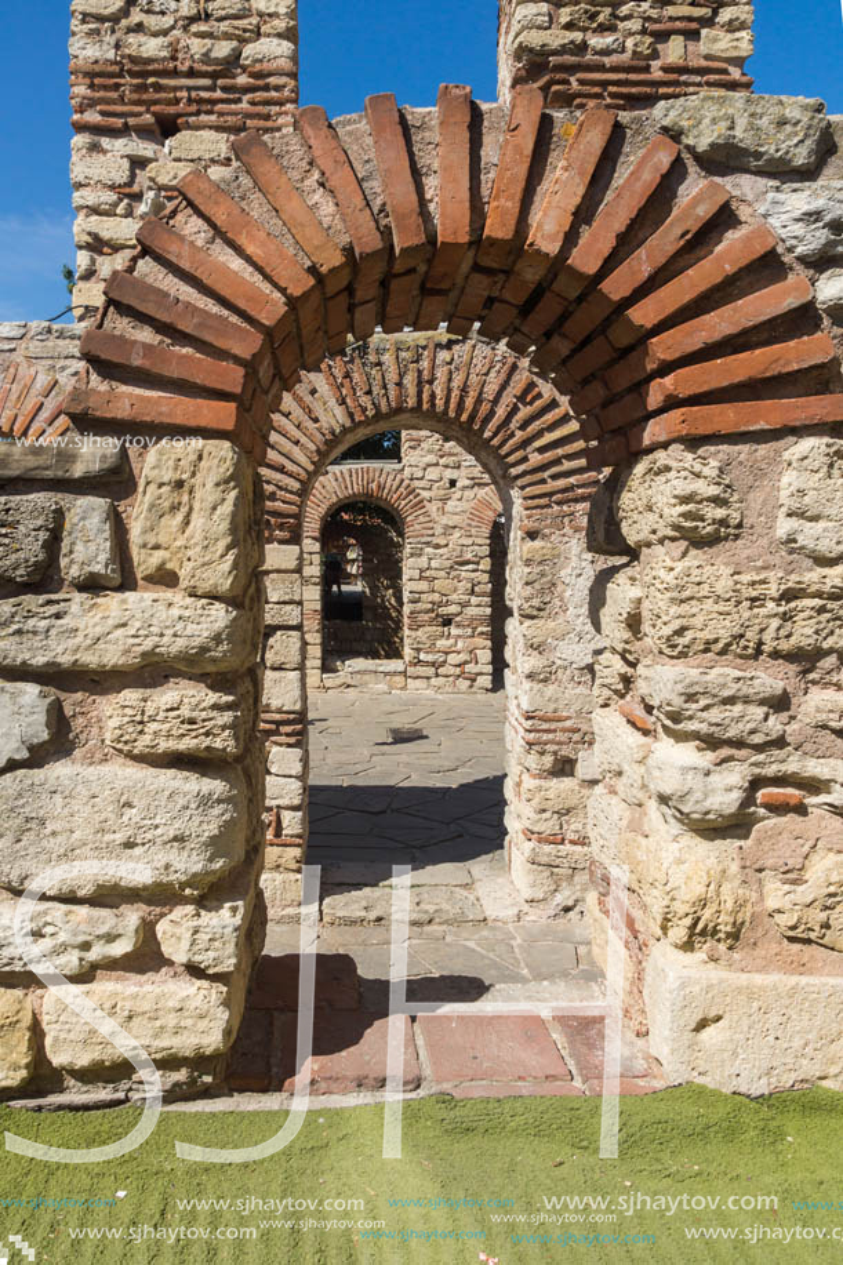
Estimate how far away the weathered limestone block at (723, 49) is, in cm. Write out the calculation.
Edges: (700, 49), (753, 49)
True size ~ 24.1 cm
Size in pixels = 753 - 700 = 53 px
Focal length ~ 790 px
Distance from the camera = focal length * true size / size in pixels = 790 * 24.1 / 53 = 359.2 cm
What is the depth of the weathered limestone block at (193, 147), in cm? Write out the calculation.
Edges: (165, 147), (229, 147)
True size ~ 27.0 cm
Size in pixels = 229 - 165 = 64 px
Distance from the camera = focal length * true size / size in pixels = 790 * 27.0 / 64 = 333.3 cm
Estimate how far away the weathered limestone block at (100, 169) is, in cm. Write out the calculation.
Edges: (69, 166), (131, 168)
True size ~ 32.3 cm
Size in pixels = sqrt((131 - 69)**2 + (168 - 166)**2) = 62 px
Distance from the camera = focal length * true size / size in pixels = 790 * 32.3 / 62 = 411.6 cm
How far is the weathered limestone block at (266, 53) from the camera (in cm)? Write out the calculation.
Edges: (241, 52), (297, 53)
True size ~ 28.8 cm
Size in pixels = sqrt((297 - 241)**2 + (53 - 52)**2) = 56 px
Distance from the camera = focal length * true size / size in pixels = 790 * 28.8 / 56 = 406.3 cm
